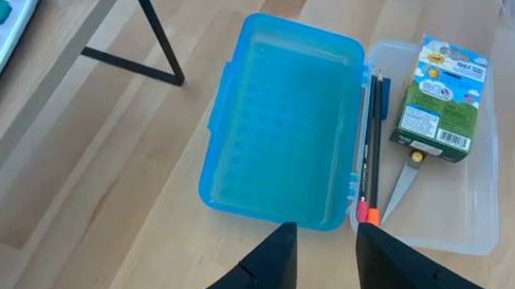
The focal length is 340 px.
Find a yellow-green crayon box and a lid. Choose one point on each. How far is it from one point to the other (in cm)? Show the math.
Yellow-green crayon box: pixel (441, 102), depth ≈ 33.9 cm
Lid: pixel (286, 111), depth ≈ 36.5 cm
Offset across the image ≈ 15.5 cm
Depth offset = 36.5 - 33.9 = 2.6 cm
Distance = √(offset across the image² + depth offset²) = √(15.5² + 2.6²) = 15.7 cm
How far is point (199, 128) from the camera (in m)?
0.367
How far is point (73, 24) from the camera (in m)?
0.225
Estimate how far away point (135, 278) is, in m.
0.314
